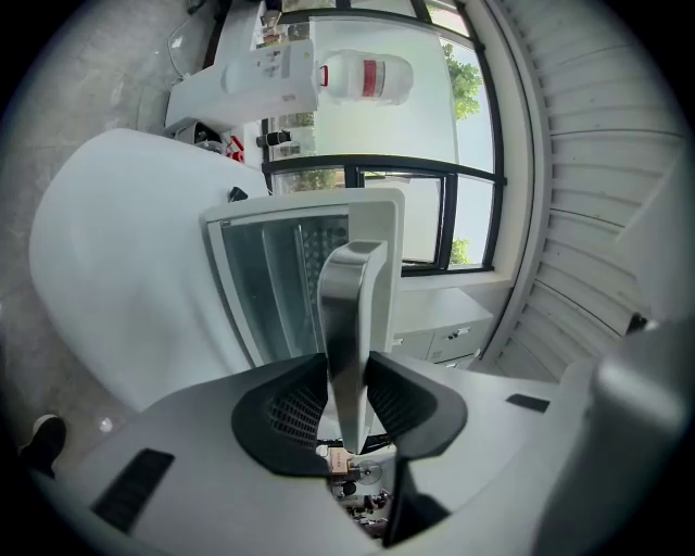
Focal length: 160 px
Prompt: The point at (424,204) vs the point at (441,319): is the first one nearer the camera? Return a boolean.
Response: false

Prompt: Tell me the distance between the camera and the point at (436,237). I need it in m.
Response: 1.43 metres

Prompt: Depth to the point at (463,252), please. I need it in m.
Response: 1.50 metres

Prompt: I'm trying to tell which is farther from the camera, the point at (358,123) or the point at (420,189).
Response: the point at (420,189)

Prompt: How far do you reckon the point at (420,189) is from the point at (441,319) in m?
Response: 1.13 metres

